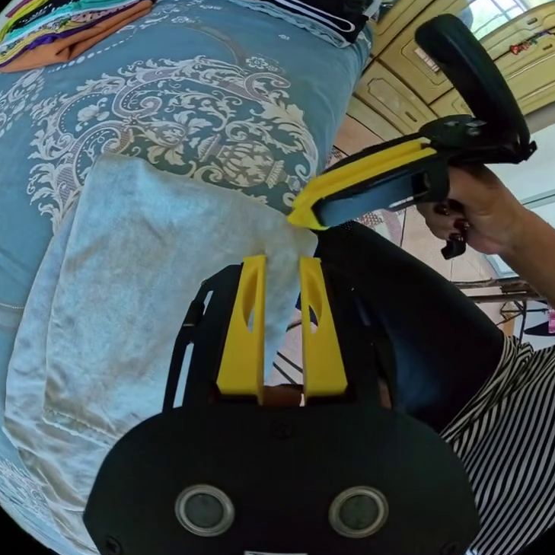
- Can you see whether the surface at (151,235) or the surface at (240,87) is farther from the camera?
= surface at (240,87)
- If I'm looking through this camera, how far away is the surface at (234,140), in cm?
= 30
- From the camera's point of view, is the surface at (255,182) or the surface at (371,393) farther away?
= surface at (255,182)
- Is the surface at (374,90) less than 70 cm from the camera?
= no
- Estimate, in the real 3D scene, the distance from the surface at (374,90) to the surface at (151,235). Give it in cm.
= 169
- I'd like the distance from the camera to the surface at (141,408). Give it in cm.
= 22
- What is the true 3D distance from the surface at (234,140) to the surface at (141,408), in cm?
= 42
